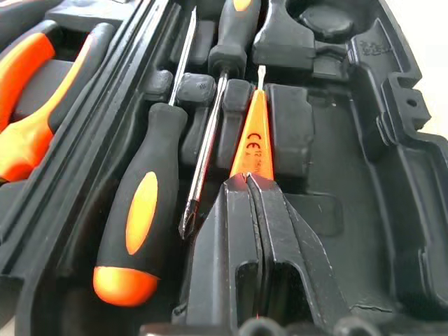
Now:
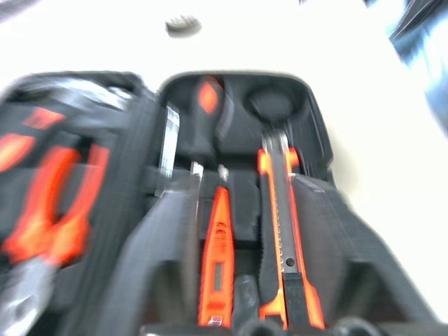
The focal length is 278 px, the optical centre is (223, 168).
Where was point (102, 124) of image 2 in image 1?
[94, 15]
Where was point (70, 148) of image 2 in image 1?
[44, 34]
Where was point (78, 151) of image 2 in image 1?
[53, 46]
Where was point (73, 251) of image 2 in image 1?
[19, 160]
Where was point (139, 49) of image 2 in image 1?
out of view
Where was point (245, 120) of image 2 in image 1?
[291, 27]
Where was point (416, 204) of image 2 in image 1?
out of view
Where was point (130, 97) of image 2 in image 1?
out of view
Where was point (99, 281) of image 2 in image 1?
[51, 205]
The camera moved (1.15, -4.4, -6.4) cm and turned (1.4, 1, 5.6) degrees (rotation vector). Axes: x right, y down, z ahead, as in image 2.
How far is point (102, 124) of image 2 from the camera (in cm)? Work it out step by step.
In image 1: (94, 15)
Lens distortion: small
With the camera's turn undone = (94, 15) rotated by (-1.4, -1, -5.6) degrees = (76, 36)
Disparity in y = 36 - 124 = -88 px
Pixels from centre = 36 - 168 = -132 px
Depth = (focal length * move down - pixels from centre * move ahead) / disparity = (278 * (-4.4) - (-132) * (-6.4)) / (-88) = (-1223.2 - 844.8) / (-88) = -2068 / (-88) = 23.5 cm
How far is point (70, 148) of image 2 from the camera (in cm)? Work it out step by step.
In image 1: (44, 34)
Lens distortion: small
With the camera's turn undone = (44, 34) rotated by (-1.4, -1, -5.6) degrees = (27, 59)
Disparity in y = 59 - 148 = -89 px
Pixels from centre = 59 - 168 = -109 px
Depth = (focal length * move down - pixels from centre * move ahead) / disparity = (278 * (-4.4) - (-109) * (-6.4)) / (-89) = (-1223.2 - 697.6) / (-89) = -1920.8 / (-89) = 21.6 cm
